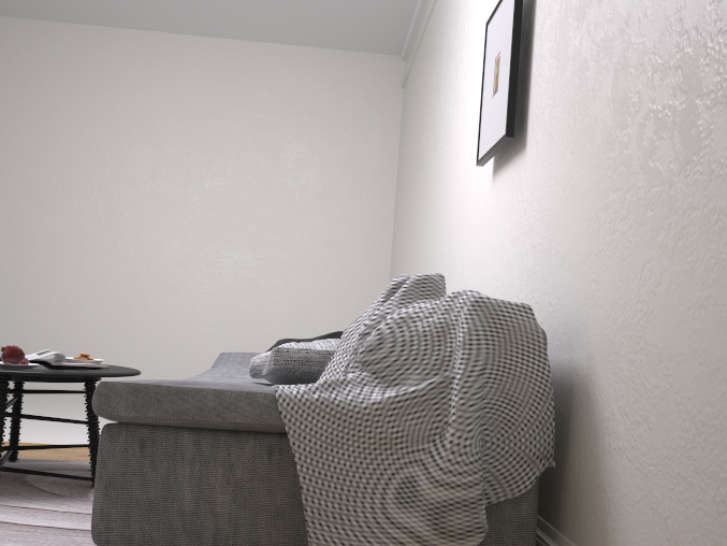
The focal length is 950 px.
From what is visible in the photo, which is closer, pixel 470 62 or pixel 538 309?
pixel 538 309

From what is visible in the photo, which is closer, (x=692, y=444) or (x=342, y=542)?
(x=692, y=444)

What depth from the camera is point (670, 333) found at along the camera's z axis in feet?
5.76

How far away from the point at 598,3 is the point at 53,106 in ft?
22.9

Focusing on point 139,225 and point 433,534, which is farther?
point 139,225

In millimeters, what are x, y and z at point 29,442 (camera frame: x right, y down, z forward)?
(-1674, 850, 4832)

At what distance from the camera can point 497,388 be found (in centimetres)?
231

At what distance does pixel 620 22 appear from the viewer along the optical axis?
223 cm

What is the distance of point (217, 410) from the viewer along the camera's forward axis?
224 centimetres

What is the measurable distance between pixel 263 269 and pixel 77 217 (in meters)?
1.68

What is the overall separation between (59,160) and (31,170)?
252 mm

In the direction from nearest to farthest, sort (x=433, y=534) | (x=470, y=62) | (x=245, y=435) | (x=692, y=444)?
1. (x=692, y=444)
2. (x=433, y=534)
3. (x=245, y=435)
4. (x=470, y=62)

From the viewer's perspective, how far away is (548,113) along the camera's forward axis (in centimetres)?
289

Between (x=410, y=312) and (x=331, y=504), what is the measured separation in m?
0.53

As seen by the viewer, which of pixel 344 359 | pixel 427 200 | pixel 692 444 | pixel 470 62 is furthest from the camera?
pixel 427 200

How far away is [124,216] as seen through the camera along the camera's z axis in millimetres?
8478

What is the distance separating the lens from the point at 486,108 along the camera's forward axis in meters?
3.63

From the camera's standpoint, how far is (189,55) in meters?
8.60

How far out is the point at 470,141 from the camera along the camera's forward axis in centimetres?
440

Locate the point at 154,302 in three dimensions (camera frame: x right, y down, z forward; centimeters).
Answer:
(-184, 26, 845)

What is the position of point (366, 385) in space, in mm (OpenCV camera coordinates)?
(9, 277, 2345)

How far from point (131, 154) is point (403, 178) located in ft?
8.07

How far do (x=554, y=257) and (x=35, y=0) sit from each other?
6.63 meters
